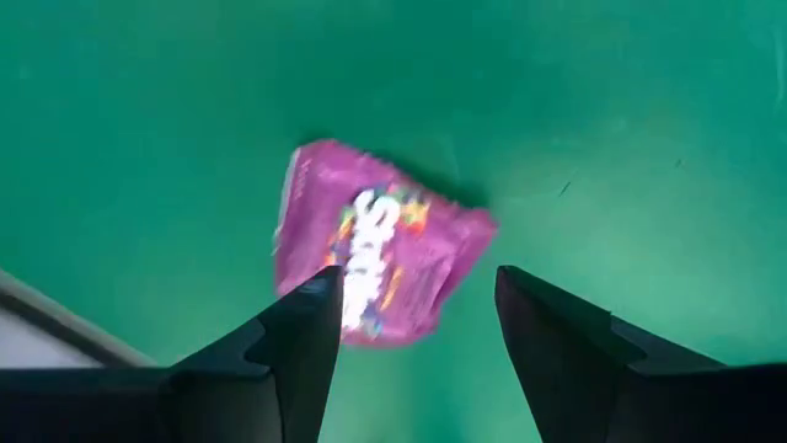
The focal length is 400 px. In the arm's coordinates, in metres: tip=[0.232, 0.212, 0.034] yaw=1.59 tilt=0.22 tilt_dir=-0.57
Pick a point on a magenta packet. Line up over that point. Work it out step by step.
Magenta packet: pixel (374, 241)
Where the gripper would land: (432, 235)
Error right in the image: about -0.019 m
Error up in the image: about -0.003 m
Image right, in the arm's axes = (cos(yaw), sin(yaw)) = (cos(1.59), sin(1.59)) = (-0.019, 1.000)
Image up, in the arm's axes = (-sin(yaw), cos(yaw)) = (-1.000, -0.019)
Move = error right * image right + error up * image up = -0.019 * (-0.019, 1.000) + (-0.003) * (-1.000, -0.019) = (0.003, -0.019) m
New position = tip + move = (0.232, 0.212) + (0.003, -0.019) = (0.235, 0.193) m
Distance to move = sqrt(0.003^2 + (-0.019)^2) = 0.019 m
Lined up before the move (within 0.02 m)? 0.019 < 0.02, so yes
